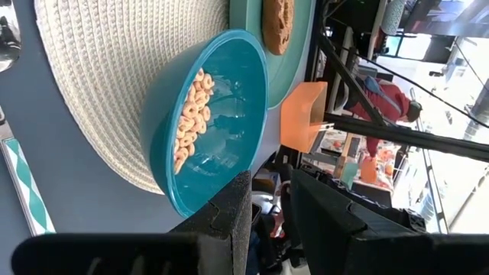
[INFO] gripper lateral delta to the bowl at [230, 56]: left 2.5 cm
[INFO] the bowl at [230, 56] approach depth from the jaw tips: 13.1 cm
[INFO] Aim at the bowl at [230, 56] image vertical direction: up
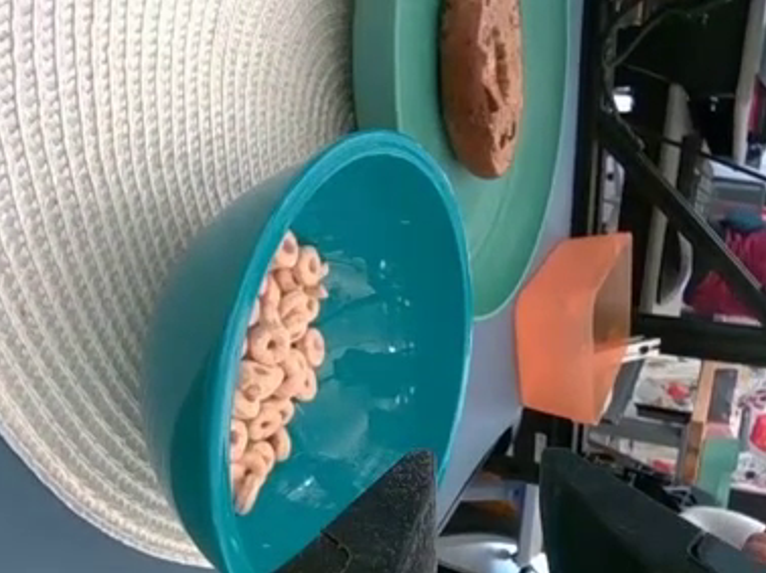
[INFO] gripper lateral delta to the bowl at [365, 203]: left 3.0 cm
[INFO] the bowl at [365, 203] approach depth from the jaw tips: 13.6 cm
[INFO] Aim at the bowl at [365, 203] image vertical direction: up
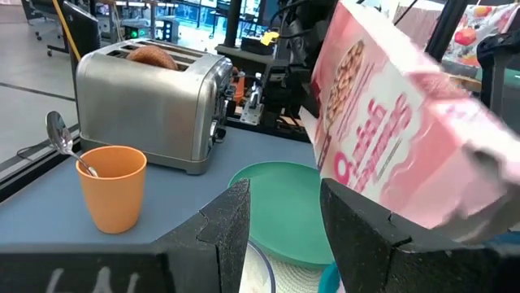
[INFO] gripper lateral delta to the orange cup at [112, 190]: left 19.2 cm
[INFO] the spoon at [60, 137] approach depth from the jaw tips: 18.8 cm
